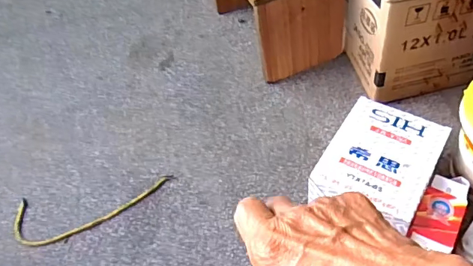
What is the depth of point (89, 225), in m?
0.749
